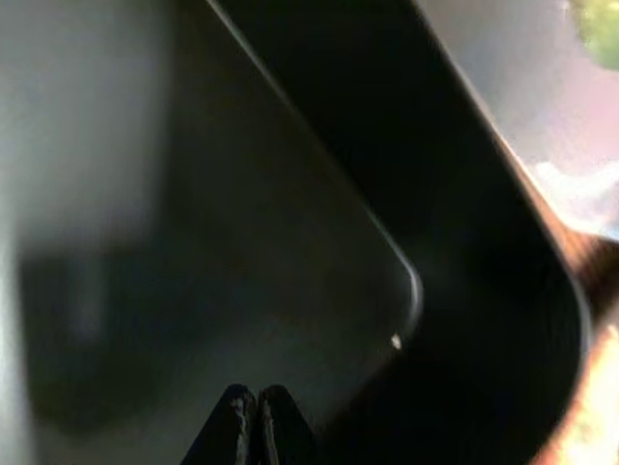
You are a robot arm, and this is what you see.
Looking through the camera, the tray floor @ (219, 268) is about 11.2 centimeters away.
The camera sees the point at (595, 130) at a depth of 15.3 centimeters.
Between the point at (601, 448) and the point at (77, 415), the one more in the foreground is the point at (77, 415).
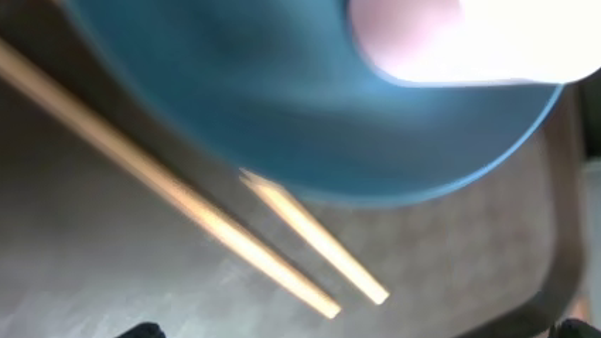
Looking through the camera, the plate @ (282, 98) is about 18.4 centimeters away.
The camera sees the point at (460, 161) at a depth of 16.4 centimeters.
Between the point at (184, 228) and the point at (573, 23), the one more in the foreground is the point at (573, 23).
